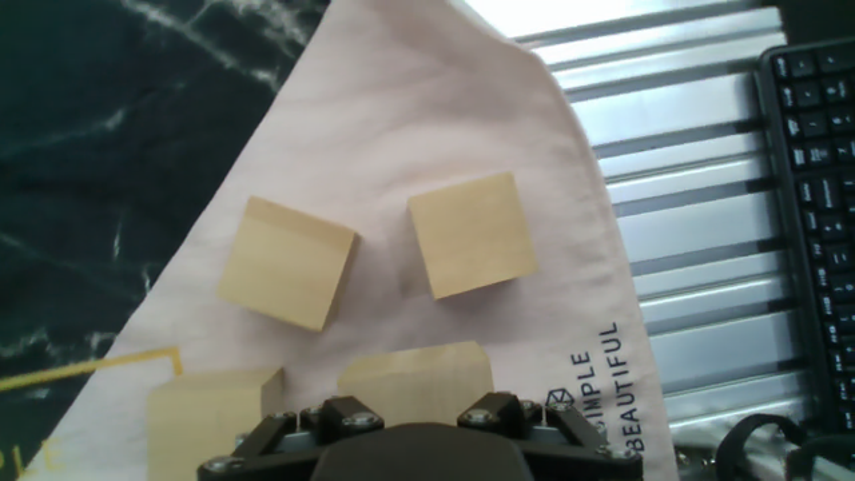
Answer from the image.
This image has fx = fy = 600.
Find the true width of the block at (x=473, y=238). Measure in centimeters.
5.9

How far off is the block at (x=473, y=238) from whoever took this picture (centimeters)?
33.0

